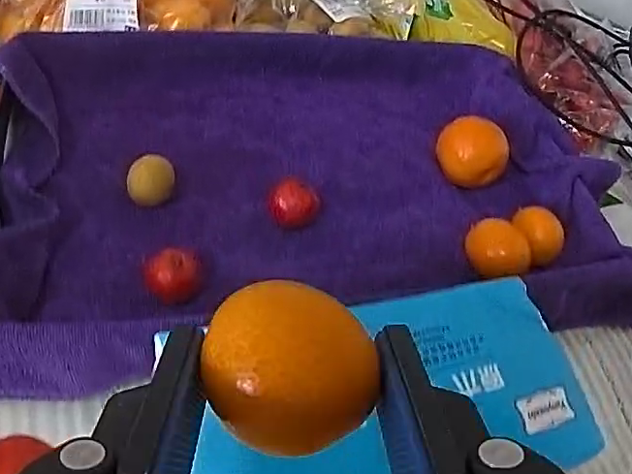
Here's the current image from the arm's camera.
* **more distant: the purple towel or the orange at (290, 367):** the purple towel
* **distance the orange at (290, 367) to the purple towel at (338, 127):** 11 inches
